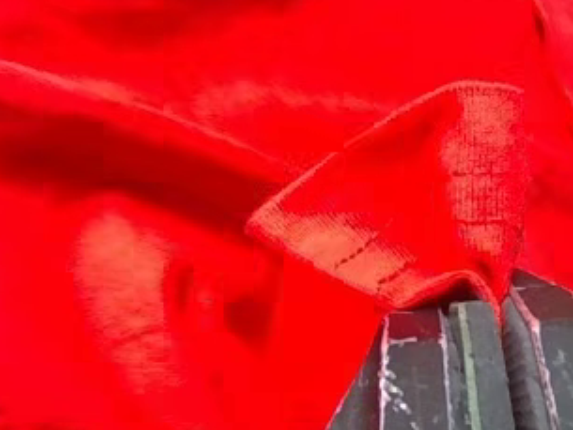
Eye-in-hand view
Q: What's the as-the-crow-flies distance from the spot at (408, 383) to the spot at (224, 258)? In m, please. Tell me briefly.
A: The straight-line distance between the spot at (408, 383) and the spot at (224, 258) is 0.063 m.
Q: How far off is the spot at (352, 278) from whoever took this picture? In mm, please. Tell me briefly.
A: From the viewpoint of this photo, the spot at (352, 278) is 97 mm away.
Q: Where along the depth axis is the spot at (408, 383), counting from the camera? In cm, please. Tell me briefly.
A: Looking through the camera, the spot at (408, 383) is about 6.6 cm away.
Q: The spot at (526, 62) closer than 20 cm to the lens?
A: no
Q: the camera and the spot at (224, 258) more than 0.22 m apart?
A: no
